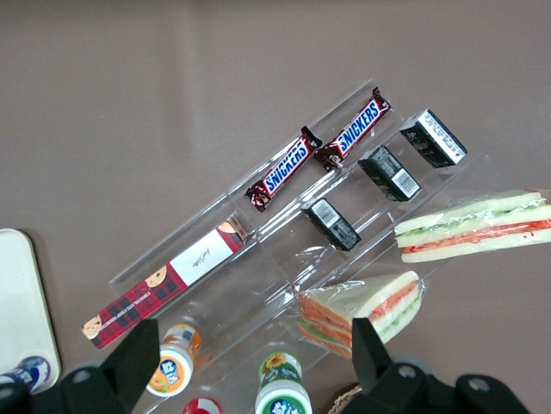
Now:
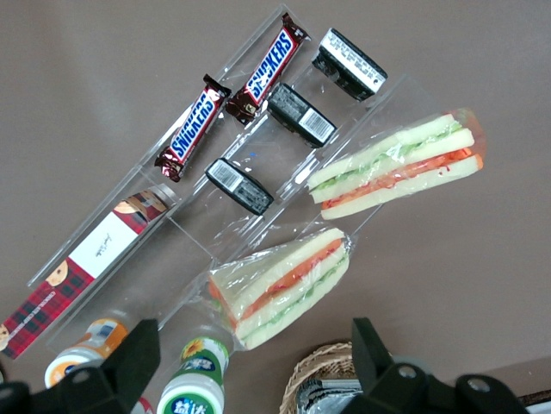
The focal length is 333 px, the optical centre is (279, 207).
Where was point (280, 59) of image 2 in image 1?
[367, 123]
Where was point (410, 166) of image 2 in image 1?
[496, 227]
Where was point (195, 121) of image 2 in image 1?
[288, 162]
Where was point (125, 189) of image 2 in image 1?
[210, 211]
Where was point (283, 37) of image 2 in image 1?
[373, 106]
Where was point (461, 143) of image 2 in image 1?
[545, 215]
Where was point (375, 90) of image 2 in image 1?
[456, 162]
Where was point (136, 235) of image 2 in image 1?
[231, 253]
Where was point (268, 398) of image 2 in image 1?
out of view
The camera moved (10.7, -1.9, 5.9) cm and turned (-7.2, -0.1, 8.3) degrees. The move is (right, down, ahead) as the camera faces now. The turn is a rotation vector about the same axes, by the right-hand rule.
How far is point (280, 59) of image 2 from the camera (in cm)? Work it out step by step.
Same point in image 1: (367, 123)
Lens distortion: small
With the camera's turn undone = (367, 123) rotated by (7.2, 0.1, -8.3) degrees = (355, 64)
Shift in x = 355 - 280 = 75 px
Pixels from centre = 355 - 279 = 76 px
Depth = (focal length * move right - pixels from centre * move ahead) / shift = (333 * 10.7 - 76 * 5.9) / 75 = (3563.1 - 448.4) / 75 = 3114.7 / 75 = 41.5 cm
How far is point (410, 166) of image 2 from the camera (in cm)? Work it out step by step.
Same point in image 1: (496, 227)
Lens distortion: small
With the camera's turn undone = (496, 227) rotated by (7.2, 0.1, -8.3) degrees = (496, 153)
Shift in x = 496 - 410 = 86 px
Pixels from centre = 496 - 279 = 217 px
Depth = (focal length * move right - pixels from centre * move ahead) / shift = (333 * 10.7 - 217 * 5.9) / 86 = (3563.1 - 1280.3) / 86 = 2282.8 / 86 = 26.5 cm
